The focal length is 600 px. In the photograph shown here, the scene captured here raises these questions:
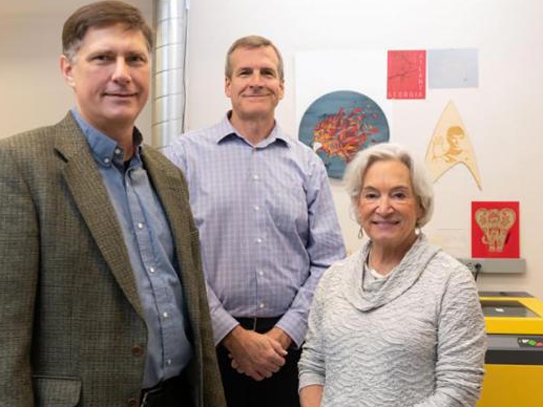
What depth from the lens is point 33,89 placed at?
9.03ft

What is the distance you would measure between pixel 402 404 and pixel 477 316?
245 mm

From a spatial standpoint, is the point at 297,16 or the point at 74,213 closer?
the point at 74,213

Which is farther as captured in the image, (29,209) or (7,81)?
(7,81)

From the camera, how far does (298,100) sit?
261 cm

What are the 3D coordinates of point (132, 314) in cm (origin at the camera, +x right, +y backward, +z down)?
(-25, -109, 20)

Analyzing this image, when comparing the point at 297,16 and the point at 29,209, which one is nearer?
the point at 29,209

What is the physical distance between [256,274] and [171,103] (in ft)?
3.41

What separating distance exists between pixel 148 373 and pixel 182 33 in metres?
1.69

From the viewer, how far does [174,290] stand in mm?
1227

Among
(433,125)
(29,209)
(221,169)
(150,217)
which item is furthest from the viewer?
(433,125)

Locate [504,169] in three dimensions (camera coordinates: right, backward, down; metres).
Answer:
(0.98, -2.54, -0.14)

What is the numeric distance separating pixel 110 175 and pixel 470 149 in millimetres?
1792

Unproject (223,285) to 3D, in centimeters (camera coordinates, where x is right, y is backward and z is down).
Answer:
(-14, -172, 24)

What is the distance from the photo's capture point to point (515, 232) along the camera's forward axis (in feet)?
8.34

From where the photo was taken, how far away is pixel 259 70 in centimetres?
177

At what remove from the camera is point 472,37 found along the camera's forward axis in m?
2.55

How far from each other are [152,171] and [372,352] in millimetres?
619

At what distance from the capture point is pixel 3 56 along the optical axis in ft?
9.05

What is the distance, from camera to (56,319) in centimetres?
103

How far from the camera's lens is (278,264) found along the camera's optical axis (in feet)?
5.70

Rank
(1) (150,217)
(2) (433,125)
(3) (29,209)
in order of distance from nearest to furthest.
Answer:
1. (3) (29,209)
2. (1) (150,217)
3. (2) (433,125)

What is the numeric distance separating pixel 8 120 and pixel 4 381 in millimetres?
2088
